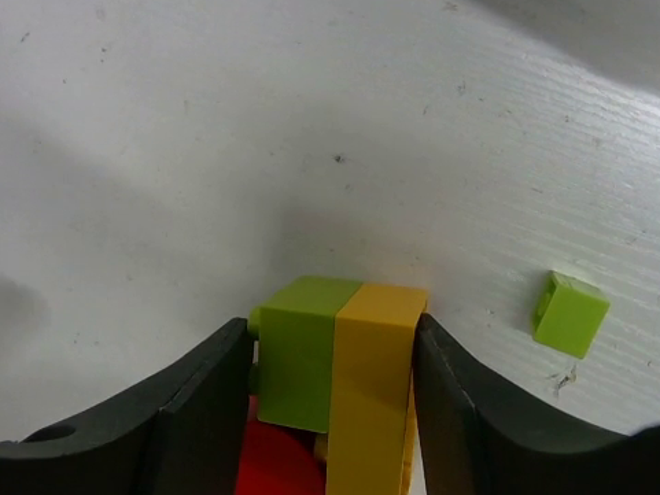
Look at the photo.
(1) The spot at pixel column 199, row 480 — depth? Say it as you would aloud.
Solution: nine centimetres
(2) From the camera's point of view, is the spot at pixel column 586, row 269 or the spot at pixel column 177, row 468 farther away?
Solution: the spot at pixel column 586, row 269
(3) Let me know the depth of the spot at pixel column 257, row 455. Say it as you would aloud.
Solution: fourteen centimetres
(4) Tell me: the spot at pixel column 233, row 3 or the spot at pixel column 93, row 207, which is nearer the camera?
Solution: the spot at pixel column 233, row 3
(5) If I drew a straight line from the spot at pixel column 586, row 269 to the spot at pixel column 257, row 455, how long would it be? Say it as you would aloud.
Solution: ten centimetres
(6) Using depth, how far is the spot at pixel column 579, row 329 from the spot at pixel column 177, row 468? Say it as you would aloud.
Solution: ten centimetres
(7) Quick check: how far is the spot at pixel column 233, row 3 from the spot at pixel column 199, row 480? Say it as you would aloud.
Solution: twelve centimetres
